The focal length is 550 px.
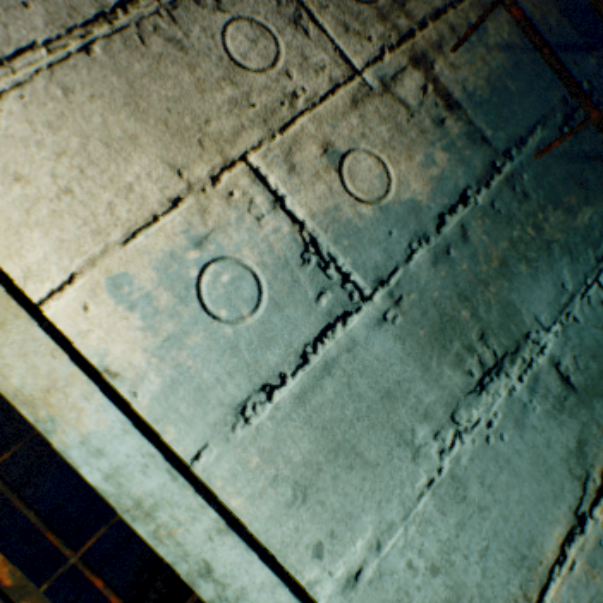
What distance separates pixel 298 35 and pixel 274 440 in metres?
0.79

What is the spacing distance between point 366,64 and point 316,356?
2.07ft

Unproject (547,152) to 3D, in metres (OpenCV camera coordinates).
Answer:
(0.55, -0.33, 1.26)

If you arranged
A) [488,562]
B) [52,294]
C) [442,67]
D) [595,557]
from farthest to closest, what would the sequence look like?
[442,67] > [595,557] > [488,562] > [52,294]

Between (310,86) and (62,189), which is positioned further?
(310,86)

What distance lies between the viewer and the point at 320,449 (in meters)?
0.92

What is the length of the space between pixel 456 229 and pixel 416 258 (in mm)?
125

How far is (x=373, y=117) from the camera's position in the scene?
45.2 inches

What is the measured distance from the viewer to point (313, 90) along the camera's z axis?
1.11 meters

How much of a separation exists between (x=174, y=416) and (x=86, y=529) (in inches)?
180

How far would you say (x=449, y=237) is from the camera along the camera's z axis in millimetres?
1137

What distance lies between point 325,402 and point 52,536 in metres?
0.87

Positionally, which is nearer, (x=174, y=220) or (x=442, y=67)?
(x=174, y=220)

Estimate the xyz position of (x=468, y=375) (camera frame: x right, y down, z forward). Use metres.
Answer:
(0.33, 0.15, 1.06)

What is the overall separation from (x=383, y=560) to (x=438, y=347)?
40 cm

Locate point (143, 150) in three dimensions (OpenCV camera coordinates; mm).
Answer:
(-266, -250, 948)

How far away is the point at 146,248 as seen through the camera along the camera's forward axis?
2.96 ft

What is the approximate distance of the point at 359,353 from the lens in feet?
3.25

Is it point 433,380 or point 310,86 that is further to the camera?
point 310,86

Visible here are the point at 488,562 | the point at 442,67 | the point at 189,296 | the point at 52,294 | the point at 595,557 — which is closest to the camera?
the point at 52,294

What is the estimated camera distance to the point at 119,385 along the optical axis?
2.76ft

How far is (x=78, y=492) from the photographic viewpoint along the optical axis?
4815mm

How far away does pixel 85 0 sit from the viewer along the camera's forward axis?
0.98 m
